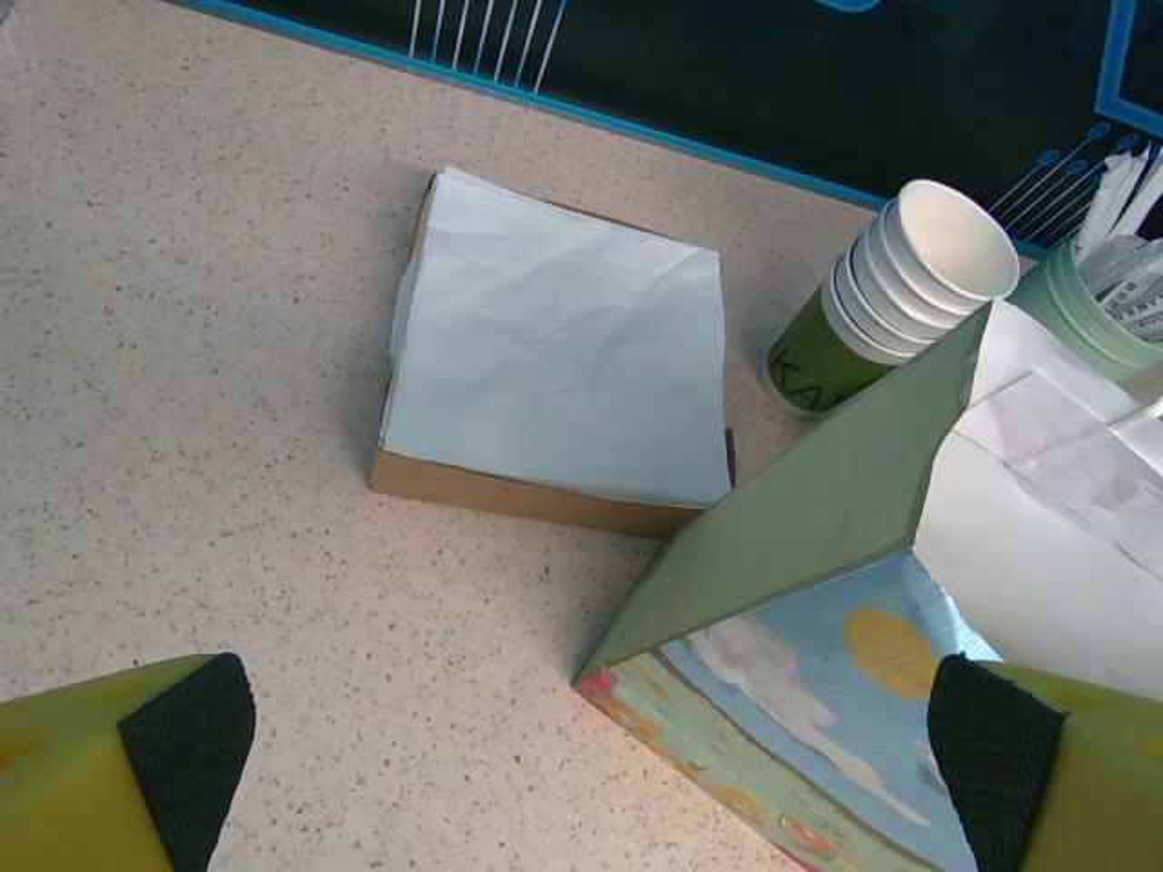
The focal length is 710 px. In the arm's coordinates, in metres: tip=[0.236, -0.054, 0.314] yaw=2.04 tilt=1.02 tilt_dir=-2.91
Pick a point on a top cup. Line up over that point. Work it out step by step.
Top cup: at (951, 249)
Where the gripper would land: (375, 788)
Gap right in the picture ≈ 0.296 m
Gap up in the picture ≈ 0.306 m
Picture right, in the arm's axes = (cos(yaw), sin(yaw)) = (cos(2.04), sin(2.04)) = (-0.452, 0.892)
Picture up, in the arm's axes = (-sin(yaw), cos(yaw)) = (-0.892, -0.452)
Move = gap right × picture right + gap up × picture up = 0.296 × (-0.452, 0.892) + 0.306 × (-0.892, -0.452) = (-0.407, 0.126) m
Goal = tip + move = (0.236, -0.054) + (-0.407, 0.126) = (-0.171, 0.072) m
Length of the move = √((-0.407)² + 0.126²) = 0.426 m
Already lined up (within 0.02 m)? 0.426 ≥ 0.02, so no
